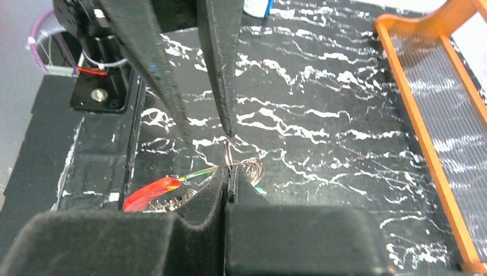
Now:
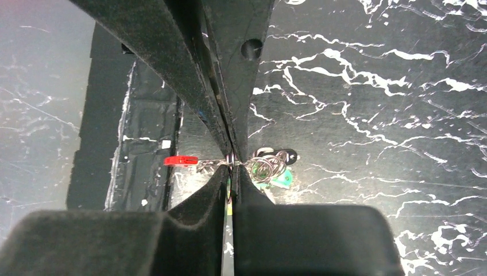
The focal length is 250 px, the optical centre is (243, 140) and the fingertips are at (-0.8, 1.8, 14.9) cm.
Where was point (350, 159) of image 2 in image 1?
[293, 197]
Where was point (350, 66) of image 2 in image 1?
[281, 122]
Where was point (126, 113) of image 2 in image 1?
[69, 167]
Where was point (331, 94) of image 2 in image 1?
[270, 143]
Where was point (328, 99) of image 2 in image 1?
[268, 147]
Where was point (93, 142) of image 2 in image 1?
[23, 199]
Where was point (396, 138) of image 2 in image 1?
[326, 177]
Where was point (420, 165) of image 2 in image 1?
[349, 197]
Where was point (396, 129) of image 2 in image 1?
[325, 169]
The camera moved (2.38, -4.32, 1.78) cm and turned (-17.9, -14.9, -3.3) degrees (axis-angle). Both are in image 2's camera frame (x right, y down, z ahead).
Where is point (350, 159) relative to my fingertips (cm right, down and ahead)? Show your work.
Match in image 1: (293, 197)
Lens distortion: small
Without the rotation = (293, 197) rotated by (17.9, 14.9, 3.3) degrees = (363, 124)
Parallax in y = 124 - 159 = -35 px
Pixels from centre = 124 - 140 = -16 px
Depth = (focal length * move down - pixels from centre * move ahead) / parallax = (250 * (-4.32) - (-16) * 1.78) / (-35) = (-1080 - (-28.48)) / (-35) = -1051.52 / (-35) = 30.0 cm
Right of the camera = (x - centre x) * depth / focal length = (350 - 243) * 30.0 / 250 = 12.8 cm
Down from the camera = (y - centre y) * depth / focal length = (159 - 140) * 30.0 / 250 = 2.3 cm
Offset = (right, down, depth) - fingertips = (12.8, 2.3, 30.0) - (-0.8, 1.8, 14.9) = (13.6, 0.5, 15.1) cm
Would closing now pinch that exact spot? no
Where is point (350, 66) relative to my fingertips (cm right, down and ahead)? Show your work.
Match in image 1: (281, 122)
Lens distortion: small
Without the rotation = (281, 122) rotated by (17.9, 14.9, 3.3) degrees = (362, 38)
Parallax in y = 38 - 66 = -28 px
Pixels from centre = 38 - 140 = -102 px
Depth = (focal length * move down - pixels from centre * move ahead) / parallax = (250 * (-4.32) - (-102) * 1.78) / (-28) = (-1080 - (-181.56)) / (-28) = -898.44 / (-28) = 32.1 cm
Right of the camera = (x - centre x) * depth / focal length = (350 - 243) * 32.1 / 250 = 13.7 cm
Down from the camera = (y - centre y) * depth / focal length = (66 - 140) * 32.1 / 250 = -9.5 cm
Offset = (right, down, depth) - fingertips = (13.7, -9.5, 32.1) - (-0.8, 1.8, 14.9) = (14.5, -11.3, 17.2) cm
Would closing now pinch that exact spot? no
